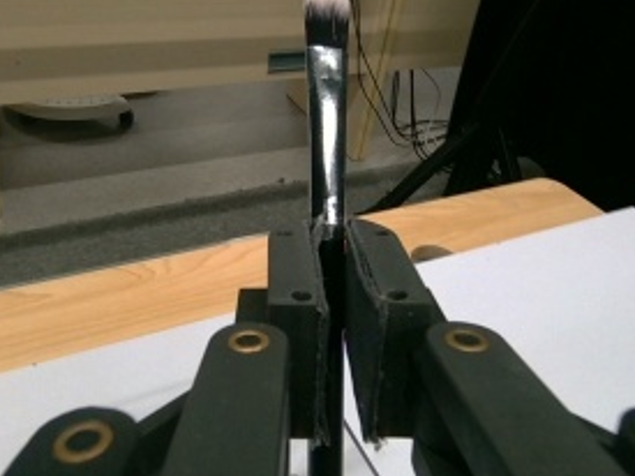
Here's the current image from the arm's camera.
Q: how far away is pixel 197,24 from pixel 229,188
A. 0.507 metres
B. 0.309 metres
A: A.
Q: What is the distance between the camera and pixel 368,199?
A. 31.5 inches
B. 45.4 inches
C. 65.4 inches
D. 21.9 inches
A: C.
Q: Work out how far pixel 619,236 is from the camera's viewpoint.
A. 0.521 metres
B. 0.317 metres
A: A.
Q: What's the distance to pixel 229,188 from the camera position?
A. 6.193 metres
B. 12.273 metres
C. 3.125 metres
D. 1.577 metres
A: D.
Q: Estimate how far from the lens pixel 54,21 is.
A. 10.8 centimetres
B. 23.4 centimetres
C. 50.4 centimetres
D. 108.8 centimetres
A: D.
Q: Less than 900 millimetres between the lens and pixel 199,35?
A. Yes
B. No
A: B.
